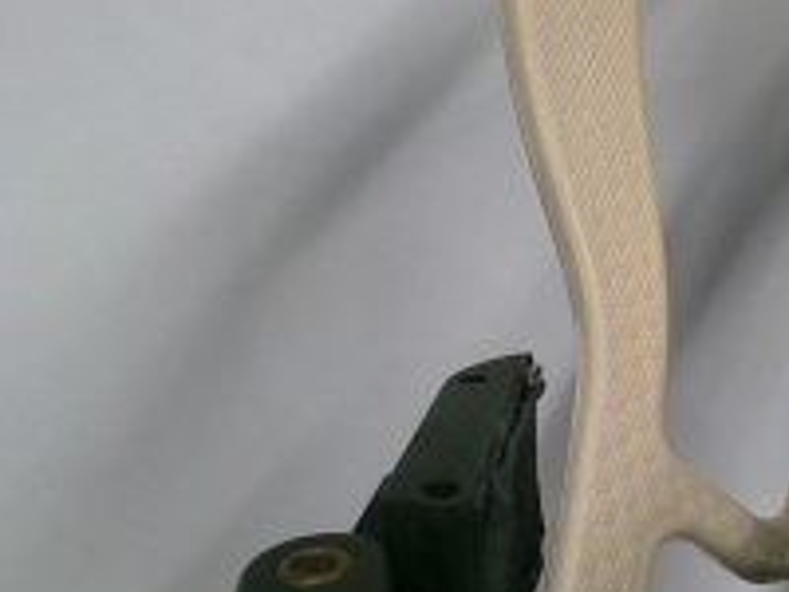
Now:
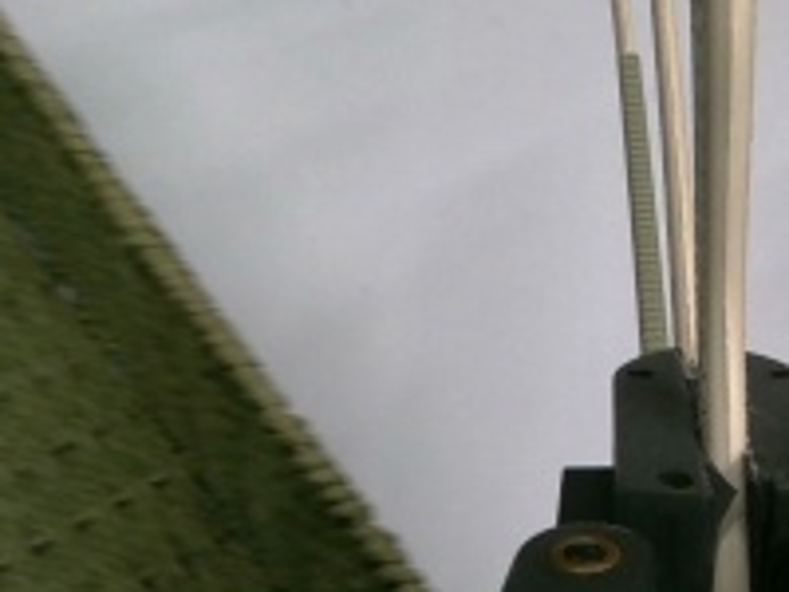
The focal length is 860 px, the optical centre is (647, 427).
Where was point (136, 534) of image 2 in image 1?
out of view
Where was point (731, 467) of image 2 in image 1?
moved
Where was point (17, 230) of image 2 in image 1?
out of view
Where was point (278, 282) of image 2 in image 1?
out of view
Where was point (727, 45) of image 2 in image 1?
moved
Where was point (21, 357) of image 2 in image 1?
out of view
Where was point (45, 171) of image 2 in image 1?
out of view
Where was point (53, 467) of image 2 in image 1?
out of view
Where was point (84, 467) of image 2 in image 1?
out of view
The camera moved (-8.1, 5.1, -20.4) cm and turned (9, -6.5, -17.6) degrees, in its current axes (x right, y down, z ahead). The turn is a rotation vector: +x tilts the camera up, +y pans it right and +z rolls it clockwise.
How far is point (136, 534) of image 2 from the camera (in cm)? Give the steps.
Match in image 1: out of view, so can't triangulate
Depth ≈ 24.6 cm
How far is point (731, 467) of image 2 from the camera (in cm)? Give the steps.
Match in image 1: it moved, so can't triangulate
Depth ≈ 9.3 cm
